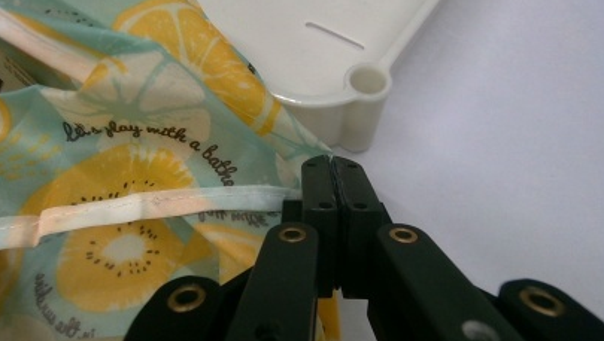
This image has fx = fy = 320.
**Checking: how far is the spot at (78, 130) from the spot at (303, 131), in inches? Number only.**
3

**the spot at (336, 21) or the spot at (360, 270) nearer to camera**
spot at (360, 270)

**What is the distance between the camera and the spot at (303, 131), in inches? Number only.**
4

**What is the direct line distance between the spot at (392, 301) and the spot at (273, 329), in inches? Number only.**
1

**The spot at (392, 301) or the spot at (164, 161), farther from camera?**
spot at (164, 161)

